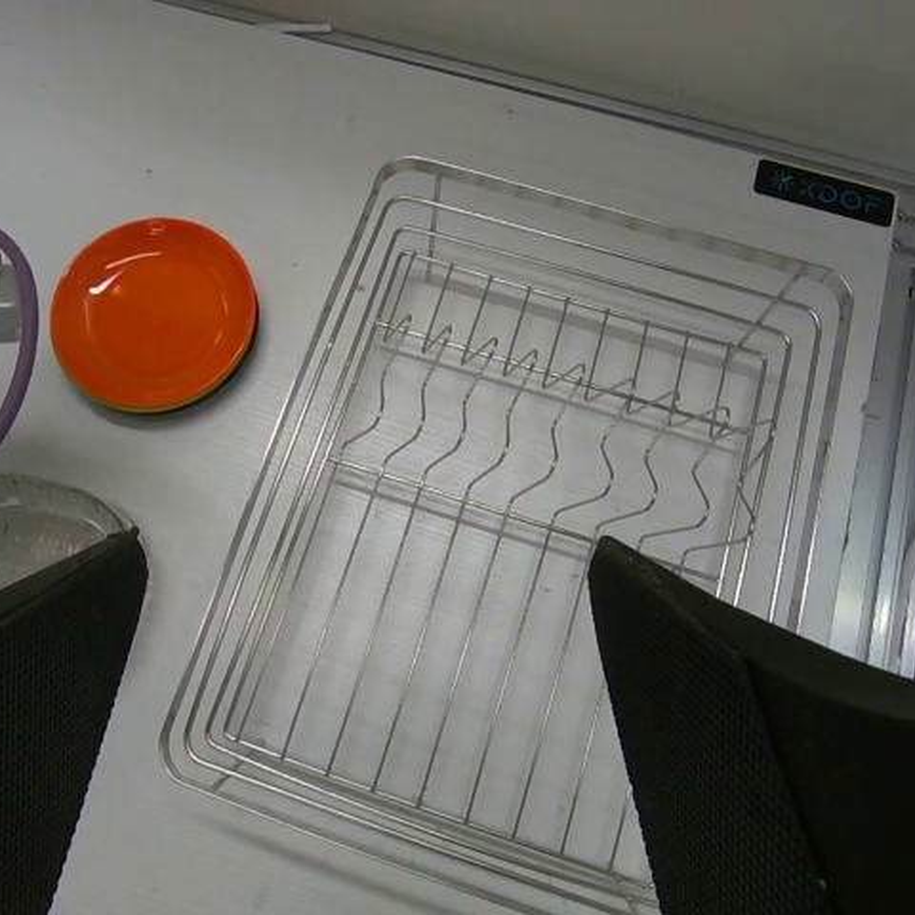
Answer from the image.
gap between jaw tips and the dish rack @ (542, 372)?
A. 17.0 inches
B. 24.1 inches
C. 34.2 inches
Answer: A
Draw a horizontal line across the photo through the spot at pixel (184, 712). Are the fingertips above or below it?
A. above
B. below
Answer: A
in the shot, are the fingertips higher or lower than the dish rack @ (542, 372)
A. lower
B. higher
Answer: A
